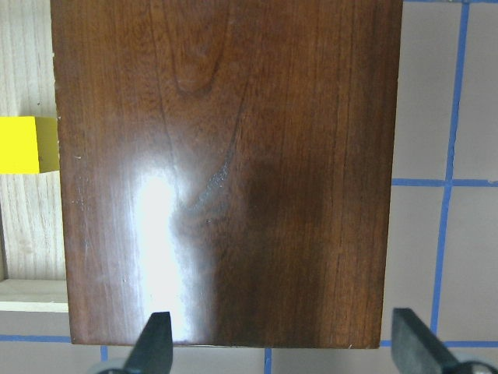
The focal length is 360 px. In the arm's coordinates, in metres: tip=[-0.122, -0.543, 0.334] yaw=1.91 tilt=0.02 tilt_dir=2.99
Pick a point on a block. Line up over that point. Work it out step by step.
Block: pixel (23, 145)
Going straight down, the gripper lands at: (266, 245)
Gap right in the picture ≈ -0.209 m
Gap up in the picture ≈ 0.084 m
Picture right, in the arm's axes = (cos(yaw), sin(yaw)) = (cos(1.91), sin(1.91)) = (-0.333, 0.943)
Picture up, in the arm's axes = (-sin(yaw), cos(yaw)) = (-0.943, -0.333)
Move = gap right · picture right + gap up · picture up = -0.209 · (-0.333, 0.943) + 0.084 · (-0.943, -0.333) = (-0.010, -0.225) m
Goal = tip + move = (-0.122, -0.543) + (-0.010, -0.225) = (-0.132, -0.768) m
Distance to move = √((-0.010)² + (-0.225)²) = 0.225 m
Lined up before moving (within 0.02 m)? 0.225 ≥ 0.02, so no
